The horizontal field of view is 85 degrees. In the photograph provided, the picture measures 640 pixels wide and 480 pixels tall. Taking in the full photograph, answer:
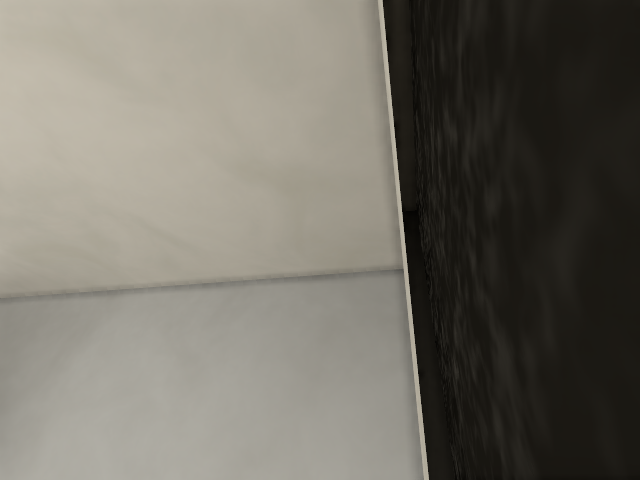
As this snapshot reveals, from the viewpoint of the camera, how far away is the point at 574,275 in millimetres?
168

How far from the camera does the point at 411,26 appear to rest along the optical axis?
2.998ft

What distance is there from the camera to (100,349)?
4.824 feet

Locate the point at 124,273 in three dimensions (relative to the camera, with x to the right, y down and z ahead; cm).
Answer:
(-86.7, 14.9, 153.7)

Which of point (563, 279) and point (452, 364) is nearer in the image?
point (563, 279)

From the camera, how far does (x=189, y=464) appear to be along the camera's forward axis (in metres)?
1.11

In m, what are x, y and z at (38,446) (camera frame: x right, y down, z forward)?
(-1.029, 0.755, 1.268)

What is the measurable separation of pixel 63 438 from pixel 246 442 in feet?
2.37

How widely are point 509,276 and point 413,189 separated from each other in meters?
1.21

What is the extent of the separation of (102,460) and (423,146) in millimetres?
1445

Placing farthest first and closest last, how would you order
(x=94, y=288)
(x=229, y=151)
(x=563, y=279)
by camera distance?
(x=94, y=288)
(x=229, y=151)
(x=563, y=279)

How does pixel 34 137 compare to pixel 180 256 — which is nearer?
pixel 34 137

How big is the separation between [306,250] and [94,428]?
100.4 cm

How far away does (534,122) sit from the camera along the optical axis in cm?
19.8

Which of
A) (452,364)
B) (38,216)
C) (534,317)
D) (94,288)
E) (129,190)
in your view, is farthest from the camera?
(94,288)

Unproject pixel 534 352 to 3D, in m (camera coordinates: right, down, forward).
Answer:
(0.144, 0.076, 0.233)

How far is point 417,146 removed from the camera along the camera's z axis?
111.2 cm

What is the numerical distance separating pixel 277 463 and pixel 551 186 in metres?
1.15

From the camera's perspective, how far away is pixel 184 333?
4.656ft

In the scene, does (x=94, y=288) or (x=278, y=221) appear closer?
(x=278, y=221)

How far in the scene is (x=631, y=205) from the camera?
0.12 meters

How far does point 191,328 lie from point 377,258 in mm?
810

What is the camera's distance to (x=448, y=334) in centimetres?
74.3
